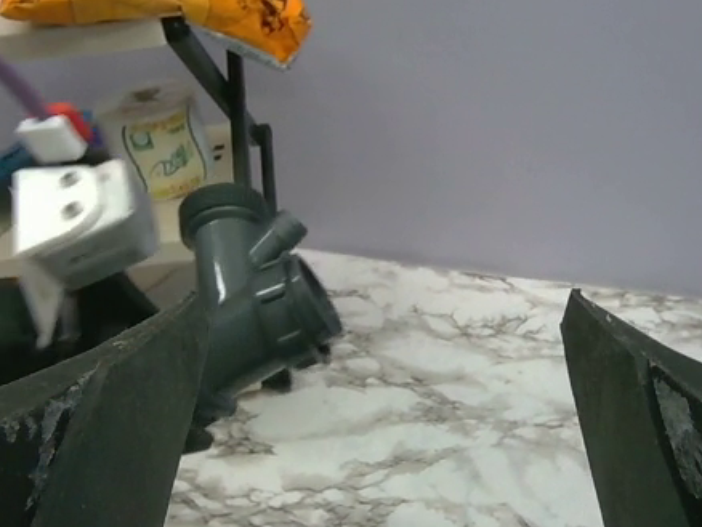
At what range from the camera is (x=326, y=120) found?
2.645 feet

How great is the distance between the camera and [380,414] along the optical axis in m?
0.71

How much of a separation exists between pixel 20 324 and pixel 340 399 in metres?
0.48

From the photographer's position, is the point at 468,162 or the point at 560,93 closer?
the point at 560,93

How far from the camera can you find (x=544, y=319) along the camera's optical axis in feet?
2.60

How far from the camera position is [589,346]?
12.8 cm

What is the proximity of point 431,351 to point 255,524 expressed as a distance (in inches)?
10.99

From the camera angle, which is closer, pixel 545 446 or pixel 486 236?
pixel 545 446

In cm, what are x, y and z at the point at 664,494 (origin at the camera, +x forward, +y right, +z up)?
(9.0, 4.6, -3.4)

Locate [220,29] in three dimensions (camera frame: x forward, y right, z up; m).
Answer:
(0.502, -0.103, 0.186)

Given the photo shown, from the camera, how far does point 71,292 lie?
0.891 ft

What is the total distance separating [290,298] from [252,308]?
2.2 cm

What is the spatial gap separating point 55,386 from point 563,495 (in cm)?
60.8

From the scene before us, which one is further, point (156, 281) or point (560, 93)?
point (156, 281)

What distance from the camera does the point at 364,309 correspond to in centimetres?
84.2

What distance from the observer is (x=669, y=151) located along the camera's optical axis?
2.228 ft

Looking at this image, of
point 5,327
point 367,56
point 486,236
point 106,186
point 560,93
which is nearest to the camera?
point 106,186

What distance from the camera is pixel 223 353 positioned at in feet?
1.12

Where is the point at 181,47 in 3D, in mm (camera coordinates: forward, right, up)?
(501, -133, 171)

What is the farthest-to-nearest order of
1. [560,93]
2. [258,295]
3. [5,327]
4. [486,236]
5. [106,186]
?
[486,236], [560,93], [258,295], [5,327], [106,186]

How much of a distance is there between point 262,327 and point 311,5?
49.7cm

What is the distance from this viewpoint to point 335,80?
0.77 meters

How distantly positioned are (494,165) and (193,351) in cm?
67.0
